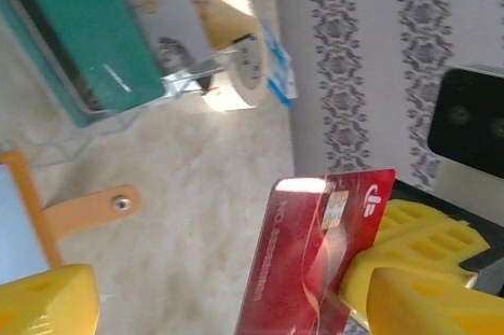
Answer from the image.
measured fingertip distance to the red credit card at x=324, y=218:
3 cm
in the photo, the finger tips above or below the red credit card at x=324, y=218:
below
